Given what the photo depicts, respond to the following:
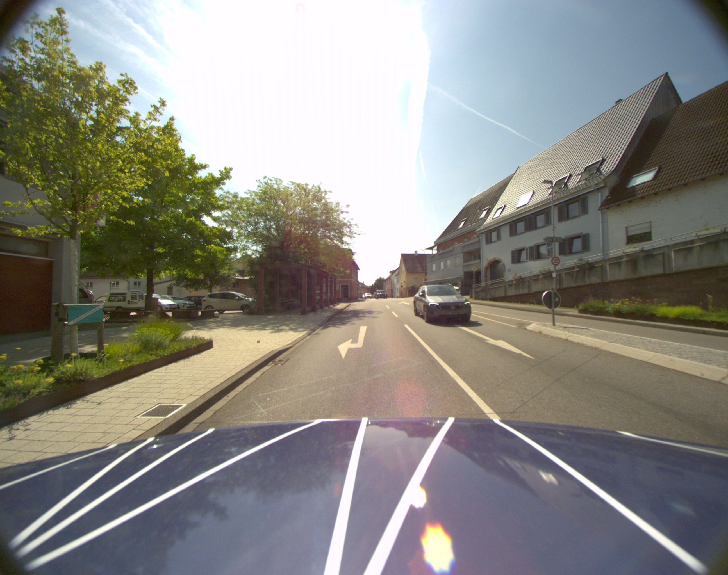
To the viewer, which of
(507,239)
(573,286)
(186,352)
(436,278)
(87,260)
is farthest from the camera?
(436,278)

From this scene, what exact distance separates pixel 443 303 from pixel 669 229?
1542 cm

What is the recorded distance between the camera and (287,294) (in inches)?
777

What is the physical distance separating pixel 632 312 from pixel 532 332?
6491 millimetres

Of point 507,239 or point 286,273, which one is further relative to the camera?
point 507,239

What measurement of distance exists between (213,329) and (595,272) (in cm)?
1954

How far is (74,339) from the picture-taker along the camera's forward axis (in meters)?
7.16

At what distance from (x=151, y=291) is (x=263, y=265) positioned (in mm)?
45499

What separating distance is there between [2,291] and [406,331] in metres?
10.7

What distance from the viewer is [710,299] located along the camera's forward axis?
10.2m

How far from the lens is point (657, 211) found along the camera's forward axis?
15.2 metres

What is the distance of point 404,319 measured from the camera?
40.9ft

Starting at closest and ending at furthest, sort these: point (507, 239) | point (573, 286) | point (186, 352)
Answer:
1. point (186, 352)
2. point (573, 286)
3. point (507, 239)

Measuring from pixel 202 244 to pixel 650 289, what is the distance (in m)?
21.8

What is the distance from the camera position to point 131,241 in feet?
36.5

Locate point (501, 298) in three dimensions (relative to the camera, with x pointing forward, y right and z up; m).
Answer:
(22.23, 11.85, -0.74)

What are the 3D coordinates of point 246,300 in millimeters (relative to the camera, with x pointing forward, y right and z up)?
(17454, -8147, -686)

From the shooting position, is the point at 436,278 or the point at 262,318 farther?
the point at 436,278

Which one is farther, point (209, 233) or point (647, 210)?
point (647, 210)

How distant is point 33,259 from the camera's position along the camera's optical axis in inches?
252

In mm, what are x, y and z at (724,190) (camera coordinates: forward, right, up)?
(12708, 17862, 4973)

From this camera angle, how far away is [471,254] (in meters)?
34.2

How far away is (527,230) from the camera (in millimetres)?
24168
